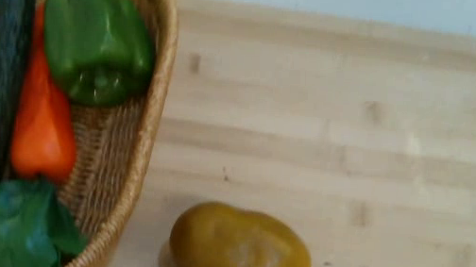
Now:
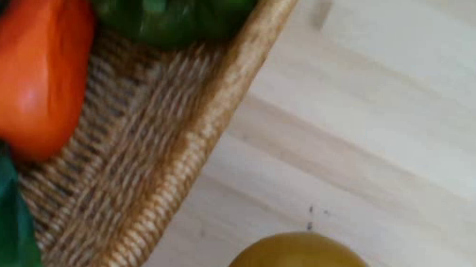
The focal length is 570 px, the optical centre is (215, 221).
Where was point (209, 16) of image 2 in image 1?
[130, 79]
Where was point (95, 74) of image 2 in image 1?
[76, 131]
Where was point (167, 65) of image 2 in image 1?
[115, 115]
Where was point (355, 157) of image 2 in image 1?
[239, 135]
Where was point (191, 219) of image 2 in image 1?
[155, 194]
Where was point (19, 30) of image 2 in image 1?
[33, 113]
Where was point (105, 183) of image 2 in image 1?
[100, 185]
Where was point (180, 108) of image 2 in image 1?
[131, 134]
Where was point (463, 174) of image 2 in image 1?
[303, 126]
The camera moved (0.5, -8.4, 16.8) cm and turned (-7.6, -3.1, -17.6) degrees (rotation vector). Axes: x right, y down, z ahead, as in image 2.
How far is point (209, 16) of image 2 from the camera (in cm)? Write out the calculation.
Same point in image 1: (130, 79)
Lens distortion: small
With the camera's turn undone = (130, 79) rotated by (7.6, 3.1, 17.6) degrees = (218, -18)
Shift in y = -18 - 16 = -34 px
Pixels from centre = -18 - 221 = -239 px
Depth = (focal length · move down - pixels from centre · move ahead) / shift = (570 · (-8.4) - (-239) · 16.8) / (-34) = (-4788 - (-4015.2)) / (-34) = -772.8 / (-34) = 22.7 cm
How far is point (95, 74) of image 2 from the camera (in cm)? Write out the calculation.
Same point in image 1: (76, 131)
Lens distortion: small
With the camera's turn undone = (76, 131) rotated by (7.6, 3.1, 17.6) degrees = (150, 19)
Shift in x = 150 - 95 = 55 px
Pixels from centre = 150 - 215 = -65 px
Depth = (focal length · move right - pixels from centre · move ahead) / shift = (570 · 0.5 - (-65) · 16.8) / 55 = (285 - (-1092)) / 55 = 1377 / 55 = 25.0 cm
